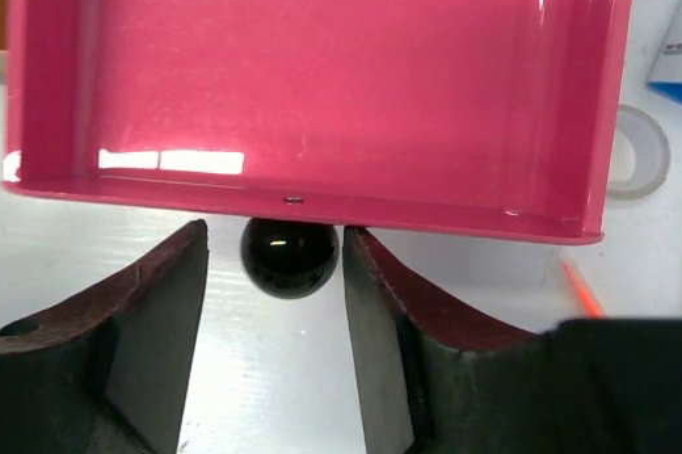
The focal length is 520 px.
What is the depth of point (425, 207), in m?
0.165
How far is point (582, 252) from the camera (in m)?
0.267
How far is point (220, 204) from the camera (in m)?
0.156
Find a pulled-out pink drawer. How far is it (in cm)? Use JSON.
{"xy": [320, 42], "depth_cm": 16.8}
